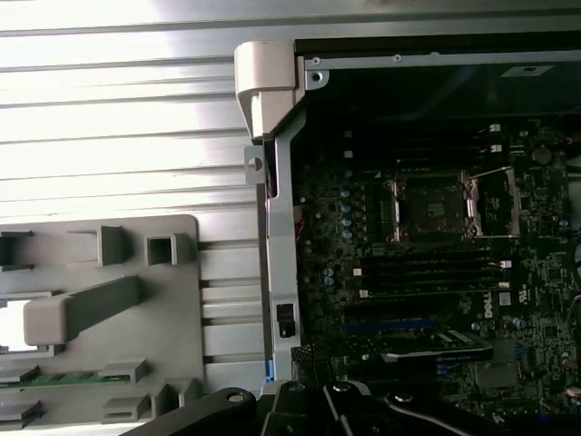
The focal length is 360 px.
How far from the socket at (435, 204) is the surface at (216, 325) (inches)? 10.1 inches
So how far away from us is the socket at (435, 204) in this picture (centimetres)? The depth is 36.4 centimetres.
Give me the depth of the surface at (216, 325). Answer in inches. Maybe 14.9 inches.
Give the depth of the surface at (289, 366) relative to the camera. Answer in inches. Approximately 8.3 inches.
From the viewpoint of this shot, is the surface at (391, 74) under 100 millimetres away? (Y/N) N
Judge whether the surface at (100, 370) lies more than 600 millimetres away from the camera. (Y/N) N
